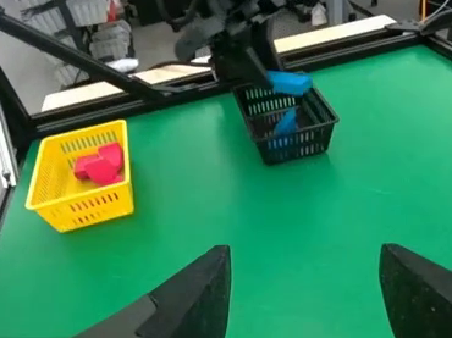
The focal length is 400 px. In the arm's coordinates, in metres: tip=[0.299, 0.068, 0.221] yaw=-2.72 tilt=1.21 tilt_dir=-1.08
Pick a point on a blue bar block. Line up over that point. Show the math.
Blue bar block: at (292, 84)
Spot straight below the gripper: below the picture
Gap right in the picture ≈ -0.003 m
Gap up in the picture ≈ 0.352 m
Picture right, in the arm's axes = (cos(yaw), sin(yaw)) = (cos(-2.72), sin(-2.72)) = (-0.912, -0.409)
Picture up, in the arm's axes = (-sin(yaw), cos(yaw)) = (0.409, -0.912)
Move = gap right · picture right + gap up · picture up = -0.003 · (-0.912, -0.409) + 0.352 · (0.409, -0.912) = (0.147, -0.320) m
Goal = tip + move = (0.299, 0.068) + (0.147, -0.320) = (0.446, -0.252) m
Distance to move = √(0.147² + (-0.320)²) = 0.352 m
Lined up already (within 0.02 m)? 0.352 ≥ 0.02, so no
